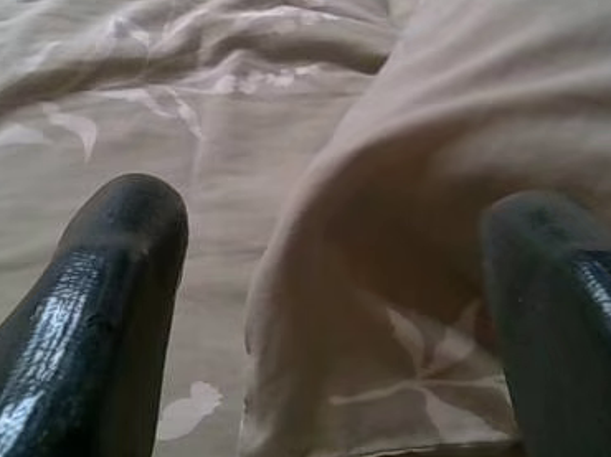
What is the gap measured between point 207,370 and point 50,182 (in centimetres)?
12.6

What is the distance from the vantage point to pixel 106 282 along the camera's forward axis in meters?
0.068

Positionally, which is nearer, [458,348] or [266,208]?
[458,348]

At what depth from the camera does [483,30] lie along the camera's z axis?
259 millimetres

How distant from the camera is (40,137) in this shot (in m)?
0.339

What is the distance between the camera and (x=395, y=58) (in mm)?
303

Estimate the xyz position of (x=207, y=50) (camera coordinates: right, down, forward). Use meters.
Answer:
(-0.056, -0.102, 0.375)

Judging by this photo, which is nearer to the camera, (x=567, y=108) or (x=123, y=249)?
(x=123, y=249)

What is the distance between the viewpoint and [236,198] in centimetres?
32.6

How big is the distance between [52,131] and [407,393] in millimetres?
220

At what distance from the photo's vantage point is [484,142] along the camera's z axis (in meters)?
0.224

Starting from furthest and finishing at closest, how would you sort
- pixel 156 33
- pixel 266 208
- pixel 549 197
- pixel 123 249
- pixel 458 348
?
pixel 156 33, pixel 266 208, pixel 458 348, pixel 549 197, pixel 123 249

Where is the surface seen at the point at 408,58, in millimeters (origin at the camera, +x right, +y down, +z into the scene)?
(44, -73, 283)

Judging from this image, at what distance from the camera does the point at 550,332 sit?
81mm

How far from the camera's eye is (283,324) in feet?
0.821

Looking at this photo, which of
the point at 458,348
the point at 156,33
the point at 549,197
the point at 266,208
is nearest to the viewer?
the point at 549,197

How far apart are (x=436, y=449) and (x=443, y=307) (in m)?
0.052

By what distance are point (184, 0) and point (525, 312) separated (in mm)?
354

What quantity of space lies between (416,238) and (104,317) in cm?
18.4

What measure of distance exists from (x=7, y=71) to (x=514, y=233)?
338mm

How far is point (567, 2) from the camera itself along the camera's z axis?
25.8cm

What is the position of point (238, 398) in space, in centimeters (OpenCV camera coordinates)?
(-2.7, 6.9, 27.5)

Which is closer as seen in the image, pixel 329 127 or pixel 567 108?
pixel 567 108
